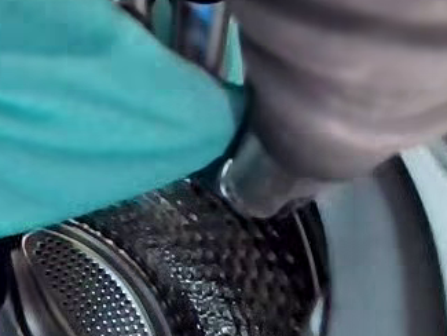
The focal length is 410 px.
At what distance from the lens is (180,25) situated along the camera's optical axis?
0.091m

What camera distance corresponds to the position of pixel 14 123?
8.5 cm

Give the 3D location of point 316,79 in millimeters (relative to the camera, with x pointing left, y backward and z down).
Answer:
(-15, -72, -15)

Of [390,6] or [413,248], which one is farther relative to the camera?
[413,248]

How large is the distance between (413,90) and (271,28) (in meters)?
0.027

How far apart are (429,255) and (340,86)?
2.37 inches

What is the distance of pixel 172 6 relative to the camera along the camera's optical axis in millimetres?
89

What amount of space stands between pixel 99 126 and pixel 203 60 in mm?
28

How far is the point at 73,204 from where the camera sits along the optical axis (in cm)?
10.0

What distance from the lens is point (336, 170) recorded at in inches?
3.28

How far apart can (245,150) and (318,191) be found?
0.019 metres

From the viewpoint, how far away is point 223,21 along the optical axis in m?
0.088

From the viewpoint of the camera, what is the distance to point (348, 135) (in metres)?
0.080

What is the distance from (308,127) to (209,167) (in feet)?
0.074

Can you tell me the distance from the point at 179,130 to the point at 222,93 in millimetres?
12

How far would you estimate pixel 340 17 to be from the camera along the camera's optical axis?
64mm

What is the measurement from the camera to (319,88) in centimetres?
7.3

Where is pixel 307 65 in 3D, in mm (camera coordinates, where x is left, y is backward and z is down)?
(-13, -71, -17)

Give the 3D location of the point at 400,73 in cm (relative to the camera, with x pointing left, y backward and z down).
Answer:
(-2.8, -7.2, -1.5)
